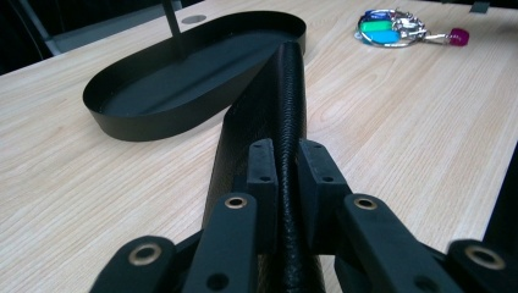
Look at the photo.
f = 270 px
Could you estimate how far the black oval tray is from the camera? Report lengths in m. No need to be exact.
0.33
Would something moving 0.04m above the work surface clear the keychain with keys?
Yes
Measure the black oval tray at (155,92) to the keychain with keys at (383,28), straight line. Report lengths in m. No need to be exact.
0.32
